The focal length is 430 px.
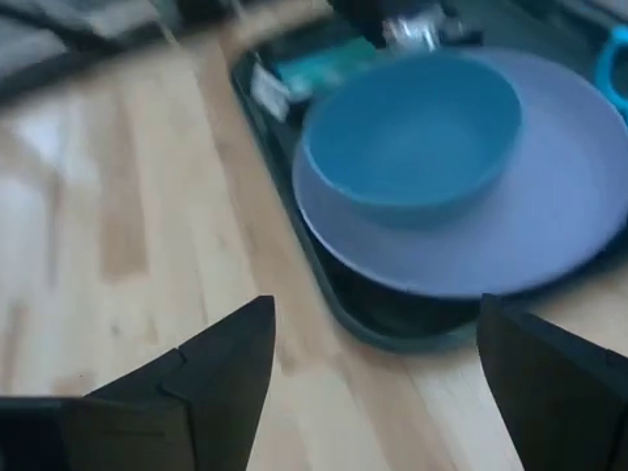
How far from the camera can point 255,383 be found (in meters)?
0.088

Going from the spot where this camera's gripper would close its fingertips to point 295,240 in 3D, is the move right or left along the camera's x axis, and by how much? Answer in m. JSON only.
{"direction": "left", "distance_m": 0.031}

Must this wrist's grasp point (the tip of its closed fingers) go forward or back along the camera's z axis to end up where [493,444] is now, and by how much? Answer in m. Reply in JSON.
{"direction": "forward", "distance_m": 0.127}

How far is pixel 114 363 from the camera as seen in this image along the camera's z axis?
0.332 metres

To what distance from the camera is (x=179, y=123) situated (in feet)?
1.643

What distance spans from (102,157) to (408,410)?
1.413 ft

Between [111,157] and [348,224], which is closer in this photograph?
[348,224]

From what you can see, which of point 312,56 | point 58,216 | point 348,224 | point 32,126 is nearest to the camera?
point 348,224

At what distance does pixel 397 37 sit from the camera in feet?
1.542

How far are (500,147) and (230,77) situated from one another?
332mm

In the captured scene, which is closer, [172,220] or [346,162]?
[346,162]

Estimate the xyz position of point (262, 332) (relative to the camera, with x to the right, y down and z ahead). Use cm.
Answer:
(-1.1, 2.1, 9.1)

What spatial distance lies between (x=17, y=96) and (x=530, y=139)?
67.8 cm

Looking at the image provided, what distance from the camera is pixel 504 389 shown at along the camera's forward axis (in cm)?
8.9

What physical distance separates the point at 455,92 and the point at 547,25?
21.2cm

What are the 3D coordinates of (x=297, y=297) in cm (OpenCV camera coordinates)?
(-1.2, 4.7, 32.4)

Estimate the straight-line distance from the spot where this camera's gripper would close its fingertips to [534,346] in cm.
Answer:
4.0

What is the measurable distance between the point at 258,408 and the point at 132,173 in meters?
0.429

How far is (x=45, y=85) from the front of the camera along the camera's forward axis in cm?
63.0

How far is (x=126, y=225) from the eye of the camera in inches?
16.53

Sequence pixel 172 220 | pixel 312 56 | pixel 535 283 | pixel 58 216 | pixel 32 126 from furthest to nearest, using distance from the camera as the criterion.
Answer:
pixel 32 126 → pixel 312 56 → pixel 58 216 → pixel 172 220 → pixel 535 283

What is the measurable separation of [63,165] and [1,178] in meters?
0.084

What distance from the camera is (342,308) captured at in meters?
0.290

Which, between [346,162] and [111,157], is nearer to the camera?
[346,162]

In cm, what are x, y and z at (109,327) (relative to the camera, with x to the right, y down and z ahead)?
(-16.6, 7.5, 35.2)

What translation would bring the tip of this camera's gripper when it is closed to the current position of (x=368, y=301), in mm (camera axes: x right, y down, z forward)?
(23, 28, 192)

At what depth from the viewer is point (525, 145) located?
340 mm
